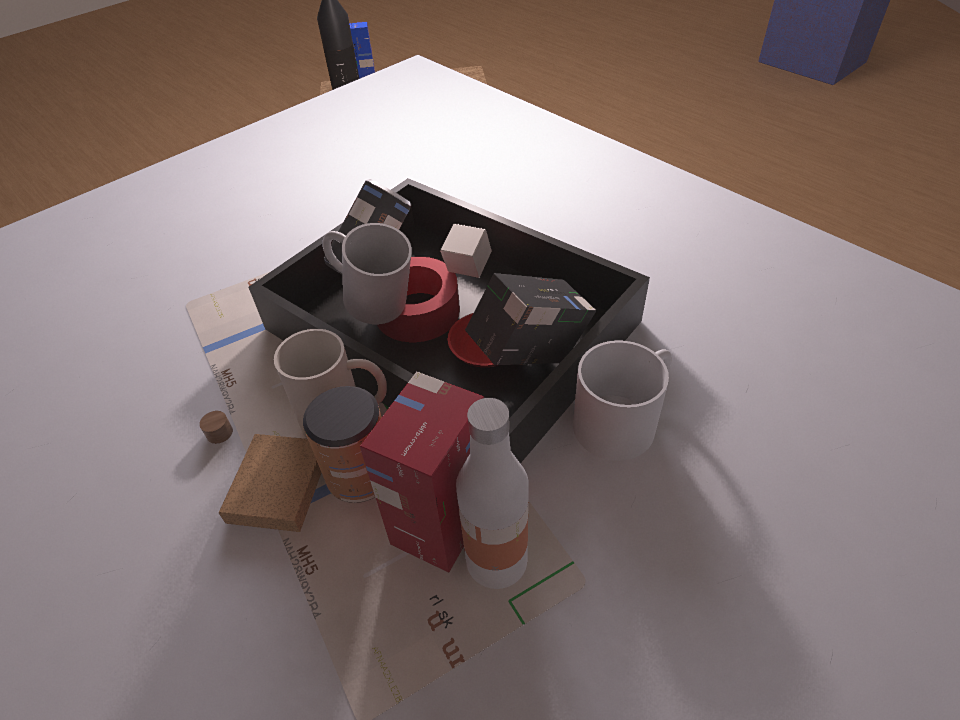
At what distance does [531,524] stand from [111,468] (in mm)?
475

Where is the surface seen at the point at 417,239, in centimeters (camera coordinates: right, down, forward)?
(-9.5, -18.3, 99.2)

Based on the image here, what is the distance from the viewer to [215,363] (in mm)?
839

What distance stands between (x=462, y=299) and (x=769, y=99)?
2.68 metres

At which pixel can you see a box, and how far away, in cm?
(421, 468), 51.4 cm

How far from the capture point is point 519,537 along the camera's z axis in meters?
0.56

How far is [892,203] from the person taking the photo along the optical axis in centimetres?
238.4

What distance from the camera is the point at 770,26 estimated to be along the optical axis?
3079 millimetres

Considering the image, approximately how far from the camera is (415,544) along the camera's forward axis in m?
0.62

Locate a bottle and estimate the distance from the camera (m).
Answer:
[493,499], 0.512 m

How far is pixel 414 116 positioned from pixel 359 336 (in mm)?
601

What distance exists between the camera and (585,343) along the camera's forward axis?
730 millimetres

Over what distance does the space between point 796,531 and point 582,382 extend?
0.26 meters

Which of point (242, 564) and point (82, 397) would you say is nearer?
point (242, 564)

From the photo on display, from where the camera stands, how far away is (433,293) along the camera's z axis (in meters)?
0.90

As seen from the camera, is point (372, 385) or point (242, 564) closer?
point (242, 564)

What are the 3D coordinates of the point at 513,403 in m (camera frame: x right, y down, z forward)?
(0.039, 0.051, 0.768)

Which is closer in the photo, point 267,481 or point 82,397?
point 267,481

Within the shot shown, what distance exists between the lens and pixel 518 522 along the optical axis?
544 mm
